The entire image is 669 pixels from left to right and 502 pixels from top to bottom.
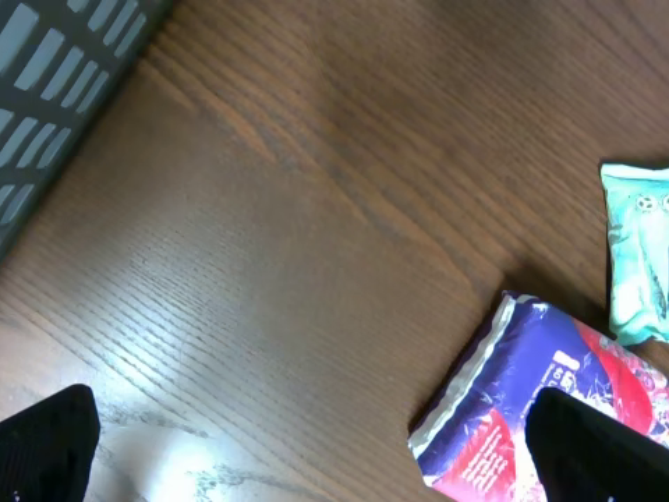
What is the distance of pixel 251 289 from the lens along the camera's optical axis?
11.94 inches

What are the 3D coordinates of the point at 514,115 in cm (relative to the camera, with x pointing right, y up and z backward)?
(12.3, 9.3, -31.5)

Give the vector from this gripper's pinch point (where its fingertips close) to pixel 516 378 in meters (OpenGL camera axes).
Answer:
(0.114, -0.042, -0.179)

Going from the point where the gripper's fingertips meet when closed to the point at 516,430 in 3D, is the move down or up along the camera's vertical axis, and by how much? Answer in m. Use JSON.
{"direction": "down", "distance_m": 0.072}

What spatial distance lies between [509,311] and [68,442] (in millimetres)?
268

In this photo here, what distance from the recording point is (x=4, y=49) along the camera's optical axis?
0.16 meters

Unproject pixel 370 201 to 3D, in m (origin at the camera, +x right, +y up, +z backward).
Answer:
(0.023, 0.033, -0.308)

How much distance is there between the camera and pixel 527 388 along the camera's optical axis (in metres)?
0.27

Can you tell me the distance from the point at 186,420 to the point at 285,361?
0.08 m

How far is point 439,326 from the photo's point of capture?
1.057 feet

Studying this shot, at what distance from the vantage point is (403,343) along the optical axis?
1.049 feet

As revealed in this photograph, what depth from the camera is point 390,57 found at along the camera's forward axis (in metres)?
0.30

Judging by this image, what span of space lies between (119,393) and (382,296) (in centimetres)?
19.1

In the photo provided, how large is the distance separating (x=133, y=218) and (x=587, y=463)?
0.28 metres

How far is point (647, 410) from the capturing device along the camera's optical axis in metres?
0.28

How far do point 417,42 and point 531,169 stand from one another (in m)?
0.12

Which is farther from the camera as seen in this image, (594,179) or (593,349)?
(594,179)

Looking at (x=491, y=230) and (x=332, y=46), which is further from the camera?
(x=491, y=230)

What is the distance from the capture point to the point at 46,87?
200mm

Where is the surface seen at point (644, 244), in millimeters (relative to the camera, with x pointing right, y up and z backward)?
(204, 4, -307)

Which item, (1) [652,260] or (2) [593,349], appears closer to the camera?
(2) [593,349]

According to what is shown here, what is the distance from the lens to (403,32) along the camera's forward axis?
11.86 inches

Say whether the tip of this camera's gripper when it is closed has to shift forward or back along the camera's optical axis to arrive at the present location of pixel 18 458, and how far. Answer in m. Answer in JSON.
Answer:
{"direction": "back", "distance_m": 0.026}

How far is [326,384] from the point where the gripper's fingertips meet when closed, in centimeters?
22.8

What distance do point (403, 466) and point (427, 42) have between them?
0.968ft
